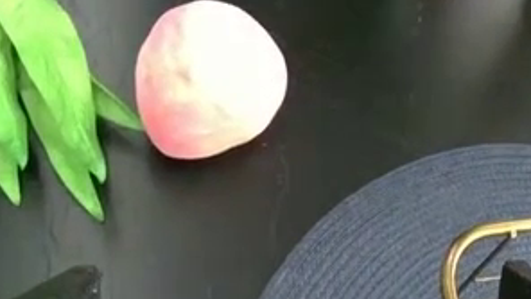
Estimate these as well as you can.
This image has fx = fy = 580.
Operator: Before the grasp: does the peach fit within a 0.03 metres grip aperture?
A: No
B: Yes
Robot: A
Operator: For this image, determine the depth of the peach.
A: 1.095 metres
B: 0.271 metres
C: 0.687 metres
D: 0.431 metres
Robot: B
